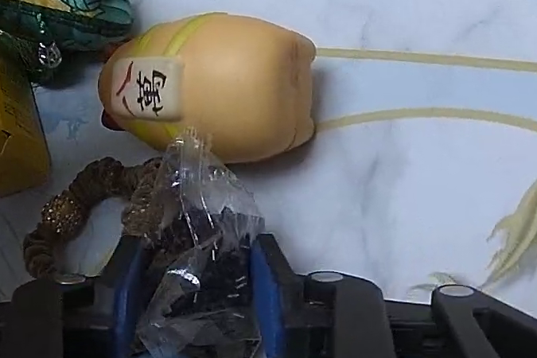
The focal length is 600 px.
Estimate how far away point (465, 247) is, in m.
0.160
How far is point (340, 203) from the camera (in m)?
0.185
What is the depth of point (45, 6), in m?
0.240
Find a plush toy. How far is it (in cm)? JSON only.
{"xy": [235, 79], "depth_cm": 17.1}
